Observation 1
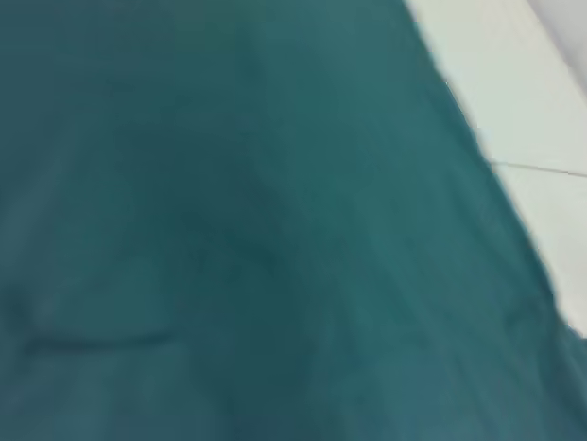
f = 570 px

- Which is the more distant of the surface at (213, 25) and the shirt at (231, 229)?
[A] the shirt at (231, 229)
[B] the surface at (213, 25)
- [B]
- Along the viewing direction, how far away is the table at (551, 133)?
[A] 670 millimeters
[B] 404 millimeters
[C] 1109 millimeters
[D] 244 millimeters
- [A]
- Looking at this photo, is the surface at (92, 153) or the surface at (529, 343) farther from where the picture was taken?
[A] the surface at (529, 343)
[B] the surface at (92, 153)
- [A]
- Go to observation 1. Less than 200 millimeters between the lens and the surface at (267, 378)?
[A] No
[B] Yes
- [A]
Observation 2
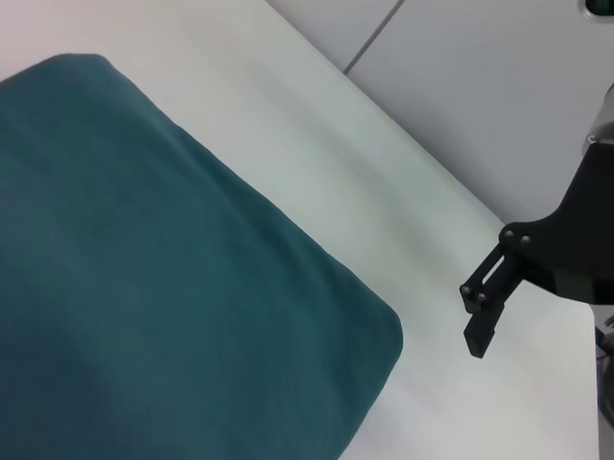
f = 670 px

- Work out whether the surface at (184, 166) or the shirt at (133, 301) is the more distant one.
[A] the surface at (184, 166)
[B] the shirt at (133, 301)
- [A]
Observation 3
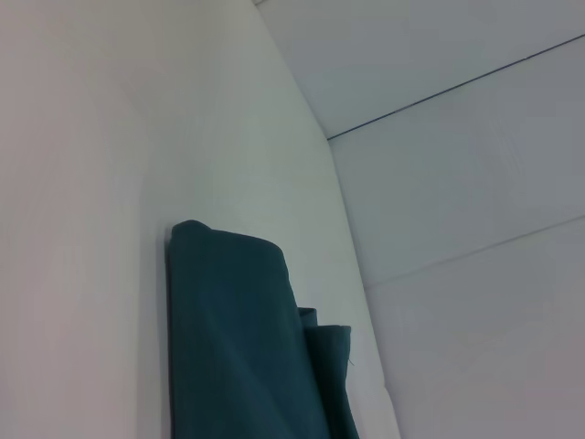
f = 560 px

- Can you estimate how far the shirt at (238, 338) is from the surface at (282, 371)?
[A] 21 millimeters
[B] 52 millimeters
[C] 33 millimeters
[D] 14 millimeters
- [C]
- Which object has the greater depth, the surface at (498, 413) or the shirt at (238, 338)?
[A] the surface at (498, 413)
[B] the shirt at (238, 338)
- [A]
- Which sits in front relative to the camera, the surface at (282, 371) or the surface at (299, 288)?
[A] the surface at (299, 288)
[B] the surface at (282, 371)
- [B]
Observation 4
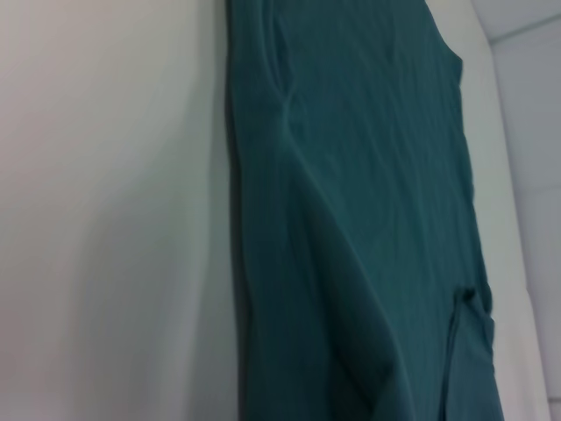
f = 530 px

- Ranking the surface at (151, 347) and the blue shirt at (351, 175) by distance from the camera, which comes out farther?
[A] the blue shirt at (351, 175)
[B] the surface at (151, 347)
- [A]
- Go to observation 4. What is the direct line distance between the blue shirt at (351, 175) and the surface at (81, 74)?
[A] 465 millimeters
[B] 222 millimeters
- [B]
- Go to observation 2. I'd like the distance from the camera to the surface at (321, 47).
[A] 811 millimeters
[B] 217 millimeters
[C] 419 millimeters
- [A]
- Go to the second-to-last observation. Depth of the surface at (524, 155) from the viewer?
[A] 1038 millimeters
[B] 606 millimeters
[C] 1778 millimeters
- [A]
